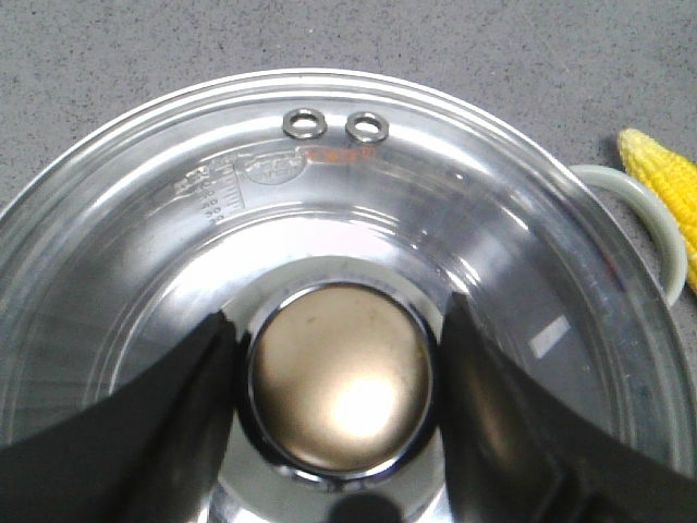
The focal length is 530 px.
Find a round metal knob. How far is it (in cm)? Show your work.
Position in the image: (340, 361)
Endpoints: (340, 286), (340, 475)
Apparent span = 475 - 286 = 189 px
True span: about 3.7 cm
Distance = focal length * true span / apparent span = 530 * 3.7 / 189 = 10.4 cm
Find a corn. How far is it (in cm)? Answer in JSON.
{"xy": [667, 185], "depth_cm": 33.2}
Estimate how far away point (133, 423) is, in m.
0.074
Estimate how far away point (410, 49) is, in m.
0.398
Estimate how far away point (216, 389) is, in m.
0.100
